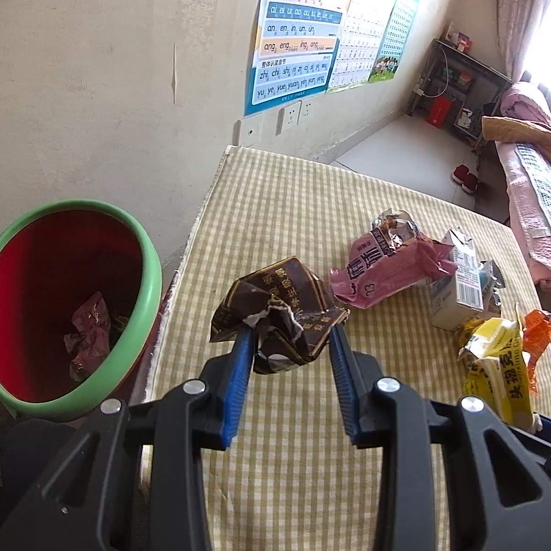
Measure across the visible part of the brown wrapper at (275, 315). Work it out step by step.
Real span: about 5.0 cm
Endpoints: (233, 284), (321, 349)
Span in pixels = sqrt((321 - 233)^2 + (349 - 284)^2) = 109 px
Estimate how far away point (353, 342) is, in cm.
25.5
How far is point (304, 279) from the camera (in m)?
0.14
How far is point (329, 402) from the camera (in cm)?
21.7
